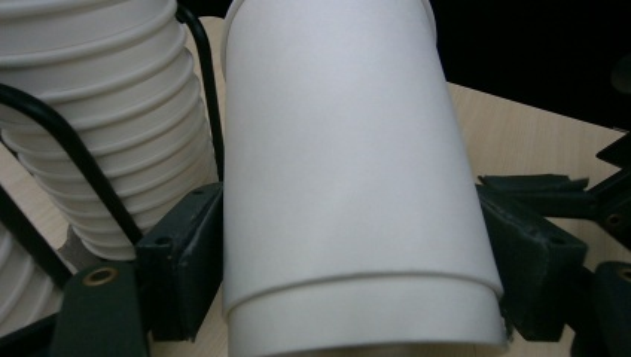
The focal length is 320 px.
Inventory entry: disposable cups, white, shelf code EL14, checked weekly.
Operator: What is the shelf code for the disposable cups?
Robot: EL14
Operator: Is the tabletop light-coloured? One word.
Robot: Yes
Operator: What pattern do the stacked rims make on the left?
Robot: Repeated horizontal ridges
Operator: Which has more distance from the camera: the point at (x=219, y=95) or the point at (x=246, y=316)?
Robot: The point at (x=219, y=95) is the farther one.
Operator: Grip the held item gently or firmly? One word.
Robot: Gently
